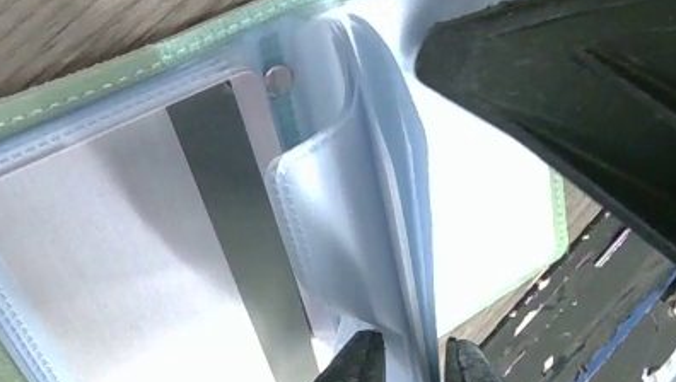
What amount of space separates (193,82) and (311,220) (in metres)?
0.038

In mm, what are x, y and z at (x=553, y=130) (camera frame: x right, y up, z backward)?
(46, 13, -156)

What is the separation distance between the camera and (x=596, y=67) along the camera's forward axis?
143mm

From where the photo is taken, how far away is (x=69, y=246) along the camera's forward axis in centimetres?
14.7

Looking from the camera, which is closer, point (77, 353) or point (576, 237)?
point (77, 353)

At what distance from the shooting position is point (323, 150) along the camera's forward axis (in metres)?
0.155

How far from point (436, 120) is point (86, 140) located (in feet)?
0.278

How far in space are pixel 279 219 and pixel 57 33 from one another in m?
0.061

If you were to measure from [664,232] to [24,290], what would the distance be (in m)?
0.127

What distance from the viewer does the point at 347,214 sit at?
0.156 meters

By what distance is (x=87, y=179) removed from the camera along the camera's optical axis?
0.145 metres

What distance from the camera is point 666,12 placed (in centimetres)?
13.2

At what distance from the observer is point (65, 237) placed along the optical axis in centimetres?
14.6

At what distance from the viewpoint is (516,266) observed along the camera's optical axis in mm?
227

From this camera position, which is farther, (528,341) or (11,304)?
(528,341)

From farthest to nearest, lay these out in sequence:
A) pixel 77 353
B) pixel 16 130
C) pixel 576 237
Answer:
pixel 576 237, pixel 77 353, pixel 16 130

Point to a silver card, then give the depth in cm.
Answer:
[91,289], 15.3 cm

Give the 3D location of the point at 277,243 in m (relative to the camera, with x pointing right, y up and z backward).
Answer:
(-0.013, -0.012, -0.174)
